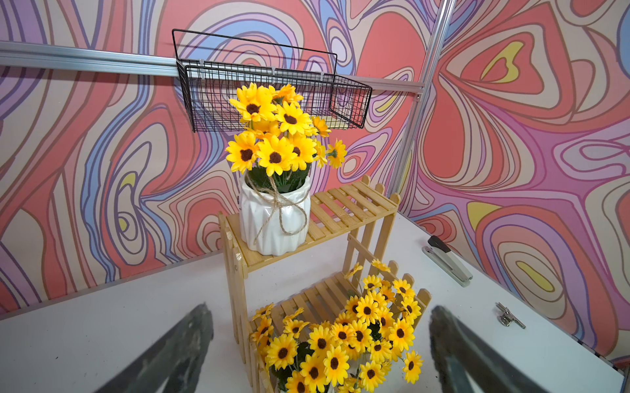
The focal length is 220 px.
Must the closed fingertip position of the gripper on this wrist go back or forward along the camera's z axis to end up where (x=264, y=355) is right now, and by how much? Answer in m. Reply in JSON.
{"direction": "forward", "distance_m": 0.200}

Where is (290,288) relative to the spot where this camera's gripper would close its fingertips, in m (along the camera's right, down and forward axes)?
(-0.067, 0.178, 0.471)

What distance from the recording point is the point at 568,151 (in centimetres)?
53.5

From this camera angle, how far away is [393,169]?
974 mm

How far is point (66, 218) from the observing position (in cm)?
45.2

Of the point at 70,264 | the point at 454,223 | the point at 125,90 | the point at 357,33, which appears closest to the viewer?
the point at 125,90

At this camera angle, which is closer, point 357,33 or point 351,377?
point 351,377

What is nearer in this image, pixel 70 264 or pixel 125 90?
pixel 125 90

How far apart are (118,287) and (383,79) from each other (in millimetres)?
892

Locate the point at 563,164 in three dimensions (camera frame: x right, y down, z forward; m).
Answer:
(0.617, -0.066, 0.547)

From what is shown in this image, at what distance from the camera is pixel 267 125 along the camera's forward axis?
210 millimetres

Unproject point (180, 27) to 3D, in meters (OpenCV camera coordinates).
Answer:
(-0.264, -0.302, 0.426)

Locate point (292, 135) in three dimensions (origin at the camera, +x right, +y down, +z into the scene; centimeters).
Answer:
(-2.4, -5.4, 22.0)

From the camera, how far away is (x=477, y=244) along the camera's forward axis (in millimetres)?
748

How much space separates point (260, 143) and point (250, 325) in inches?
10.40

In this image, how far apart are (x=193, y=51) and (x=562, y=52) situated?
83.9 cm

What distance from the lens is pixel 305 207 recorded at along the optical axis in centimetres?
26.4

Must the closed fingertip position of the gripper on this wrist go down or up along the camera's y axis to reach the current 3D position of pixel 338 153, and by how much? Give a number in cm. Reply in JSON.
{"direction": "up", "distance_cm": 10.2}

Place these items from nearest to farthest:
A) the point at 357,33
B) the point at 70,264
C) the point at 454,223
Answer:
1. the point at 70,264
2. the point at 357,33
3. the point at 454,223

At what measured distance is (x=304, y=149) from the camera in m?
0.229

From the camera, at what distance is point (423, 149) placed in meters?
0.867

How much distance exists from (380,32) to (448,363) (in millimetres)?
781

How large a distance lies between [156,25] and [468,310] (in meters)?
0.909

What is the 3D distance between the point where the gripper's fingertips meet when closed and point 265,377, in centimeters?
25.4

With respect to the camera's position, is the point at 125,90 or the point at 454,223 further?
the point at 454,223

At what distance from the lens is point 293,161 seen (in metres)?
0.221

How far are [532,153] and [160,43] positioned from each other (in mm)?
914
